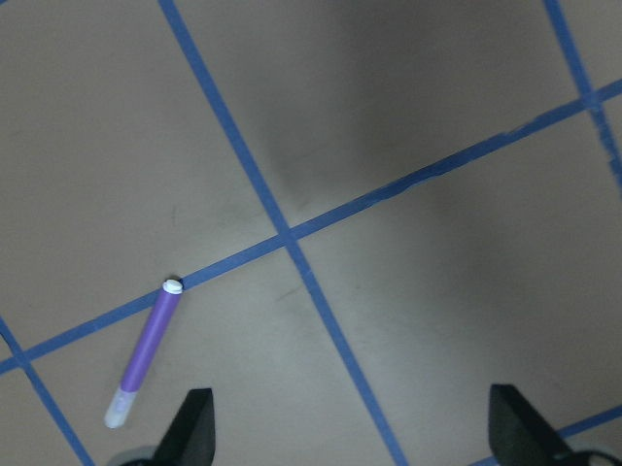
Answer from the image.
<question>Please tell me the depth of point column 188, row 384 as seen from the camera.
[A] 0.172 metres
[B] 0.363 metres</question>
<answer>B</answer>
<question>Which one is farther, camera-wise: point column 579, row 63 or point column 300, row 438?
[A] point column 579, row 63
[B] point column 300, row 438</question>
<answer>B</answer>
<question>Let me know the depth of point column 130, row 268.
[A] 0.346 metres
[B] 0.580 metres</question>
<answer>A</answer>
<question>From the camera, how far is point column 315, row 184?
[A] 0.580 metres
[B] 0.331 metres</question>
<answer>B</answer>
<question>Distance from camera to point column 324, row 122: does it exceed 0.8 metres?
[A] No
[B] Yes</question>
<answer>A</answer>
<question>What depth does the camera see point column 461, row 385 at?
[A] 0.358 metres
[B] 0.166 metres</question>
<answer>A</answer>
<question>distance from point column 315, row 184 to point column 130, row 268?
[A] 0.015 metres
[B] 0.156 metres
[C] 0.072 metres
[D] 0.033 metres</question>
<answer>B</answer>
